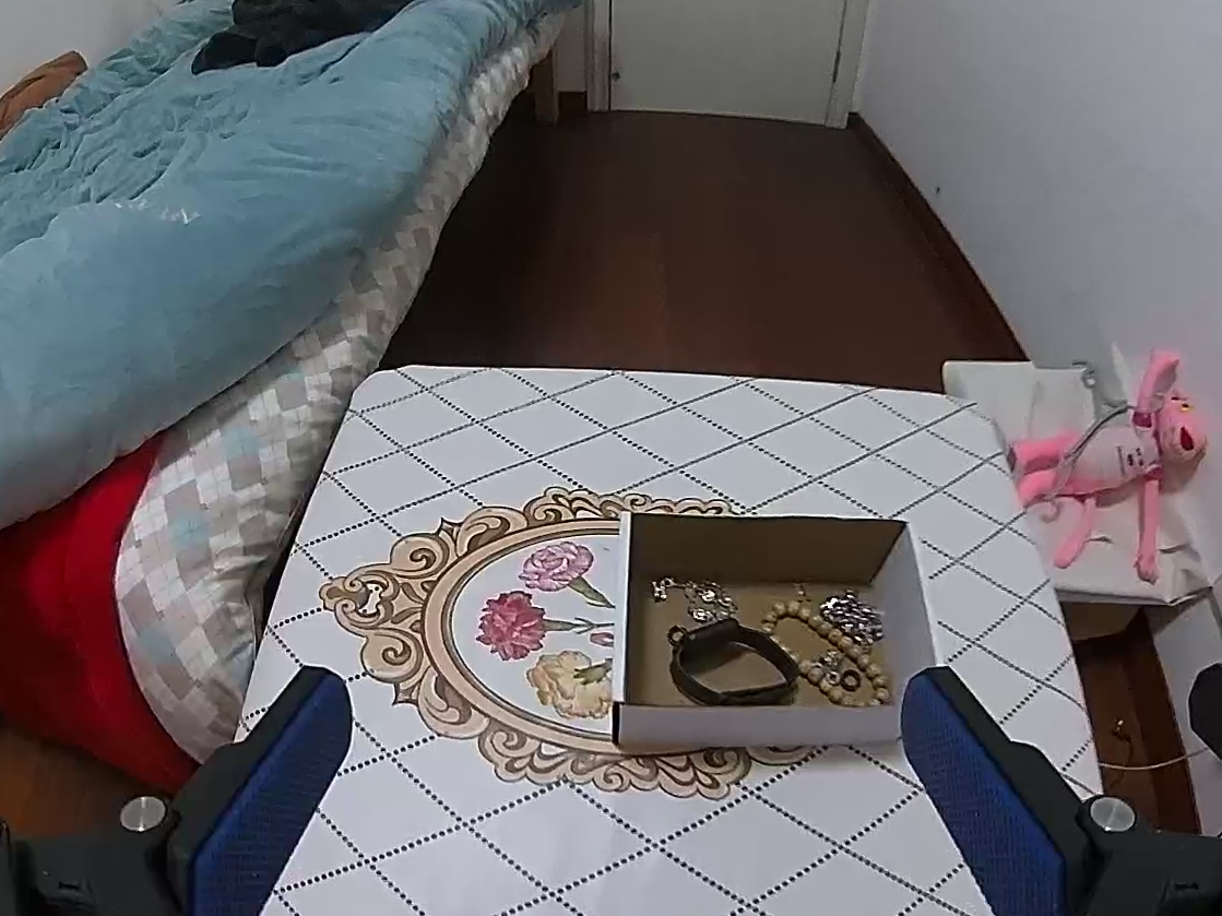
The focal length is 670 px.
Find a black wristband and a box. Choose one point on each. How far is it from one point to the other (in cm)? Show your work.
Black wristband: pixel (699, 647), depth ~ 38.3 cm
Box: pixel (759, 559), depth ~ 41.7 cm
Difference across the image ~ 6.3 cm
Depth difference = 41.7 - 38.3 = 3.4 cm
Distance = sqrt(difference across the image**2 + depth difference**2) = sqrt(6.3**2 + 3.4**2) = 7.2 cm
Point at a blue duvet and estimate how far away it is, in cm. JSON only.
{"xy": [165, 224], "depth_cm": 43.2}
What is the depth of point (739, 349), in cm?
129.0
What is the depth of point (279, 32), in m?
1.073
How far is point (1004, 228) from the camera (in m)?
1.226
